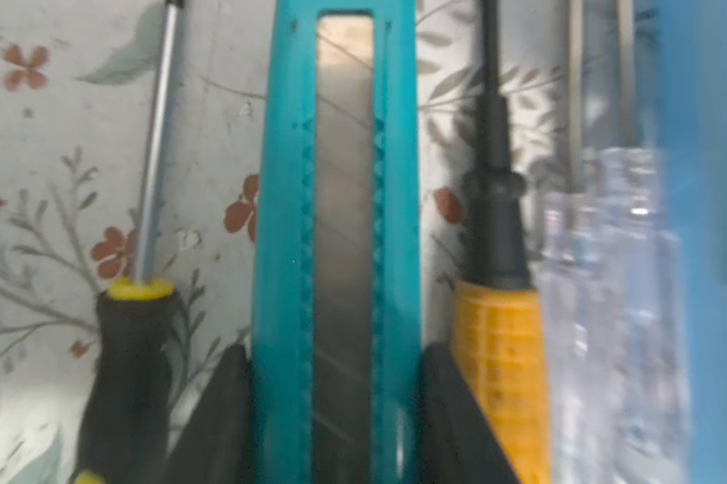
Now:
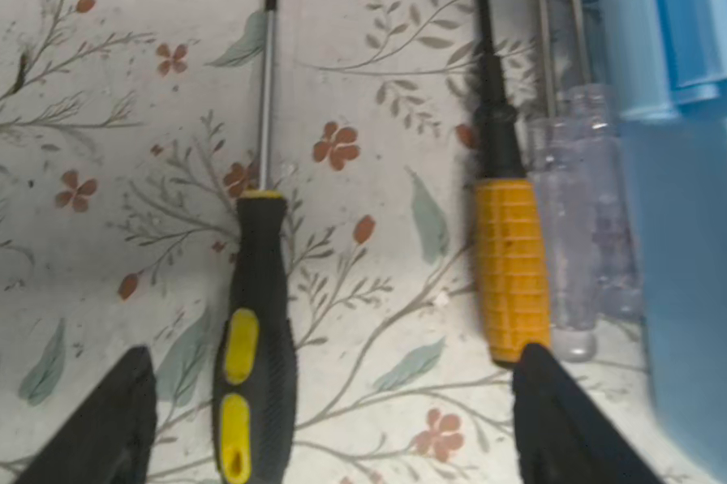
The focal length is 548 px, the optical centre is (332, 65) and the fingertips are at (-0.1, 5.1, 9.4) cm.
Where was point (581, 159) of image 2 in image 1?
[611, 254]
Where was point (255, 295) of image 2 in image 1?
[111, 451]
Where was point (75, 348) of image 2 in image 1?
out of view
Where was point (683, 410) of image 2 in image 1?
out of view
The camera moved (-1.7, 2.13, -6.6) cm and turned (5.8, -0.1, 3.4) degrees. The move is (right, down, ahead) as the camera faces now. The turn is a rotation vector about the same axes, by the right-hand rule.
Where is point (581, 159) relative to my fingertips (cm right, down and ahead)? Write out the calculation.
Match in image 1: (611, 254)
Lens distortion: small
With the camera's turn undone = (611, 254) rotated by (-5.8, 0.1, -3.4) degrees = (636, 301)
Disparity in y = 301 - 159 = 142 px
Pixels from centre = 301 - 65 = 236 px
Depth = (focal length · move down - pixels from centre · move ahead) / disparity = (548 · 2.13 - 236 · (-6.6)) / 142 = (1167.24 - (-1557.6)) / 142 = 2724.84 / 142 = 19.2 cm
Right of the camera ≈ 8.7 cm
Down from the camera ≈ 3.1 cm
Offset = (right, down, depth) - fingertips = (8.7, 3.1, 19.2) - (-0.1, 5.1, 9.4) = (8.8, -2.0, 9.8) cm
If I closed now, would that point be between the fingertips? no
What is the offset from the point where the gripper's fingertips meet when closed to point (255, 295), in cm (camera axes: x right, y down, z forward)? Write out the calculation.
Match in image 1: (111, 451)
Lens distortion: small
With the camera's turn undone = (111, 451) rotated by (-5.8, 0.1, -3.4) degrees = (121, 554)
Disparity in y = 554 - 295 = 259 px
Pixels from centre = 554 - 65 = 489 px
Depth = (focal length · move down - pixels from centre · move ahead) / disparity = (548 · 2.13 - 489 · (-6.6)) / 259 = (1167.24 - (-3227.4)) / 259 = 4394.64 / 259 = 17.0 cm
Right of the camera ≈ -2.4 cm
Down from the camera ≈ 6.7 cm
Offset = (right, down, depth) - fingertips = (-2.4, 6.7, 17.0) - (-0.1, 5.1, 9.4) = (-2.3, 1.6, 7.6) cm
If I closed now, would that point be between the fingertips? no
